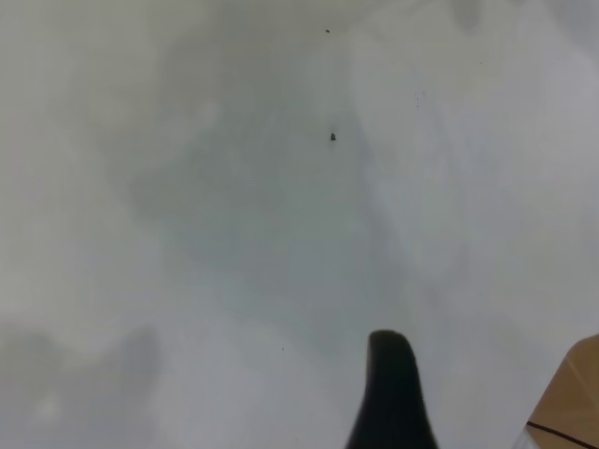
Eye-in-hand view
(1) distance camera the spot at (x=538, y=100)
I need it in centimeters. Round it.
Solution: Close to 49 cm.
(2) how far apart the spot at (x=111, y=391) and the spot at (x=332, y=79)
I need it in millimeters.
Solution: Looks like 216 mm.
